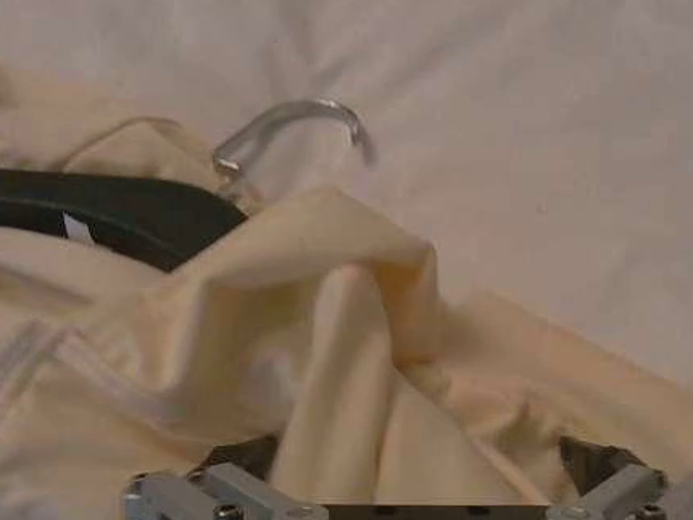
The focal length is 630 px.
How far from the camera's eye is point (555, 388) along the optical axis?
0.726 ft

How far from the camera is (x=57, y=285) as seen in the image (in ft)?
0.762

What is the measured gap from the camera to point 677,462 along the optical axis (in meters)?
0.205

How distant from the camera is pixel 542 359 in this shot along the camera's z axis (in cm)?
23.0

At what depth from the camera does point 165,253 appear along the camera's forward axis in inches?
9.22

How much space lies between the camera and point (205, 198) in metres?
0.252

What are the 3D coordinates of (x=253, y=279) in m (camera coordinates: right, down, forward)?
(-0.028, 0.006, 0.196)

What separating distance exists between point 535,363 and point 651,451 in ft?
0.164

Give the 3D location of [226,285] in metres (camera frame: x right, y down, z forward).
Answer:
(-0.036, 0.008, 0.195)

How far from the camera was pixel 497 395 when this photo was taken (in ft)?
0.710

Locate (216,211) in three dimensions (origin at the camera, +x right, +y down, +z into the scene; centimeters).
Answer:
(-4.9, -1.8, 24.7)

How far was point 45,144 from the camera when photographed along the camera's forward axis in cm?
27.1

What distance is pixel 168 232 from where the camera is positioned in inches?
9.36
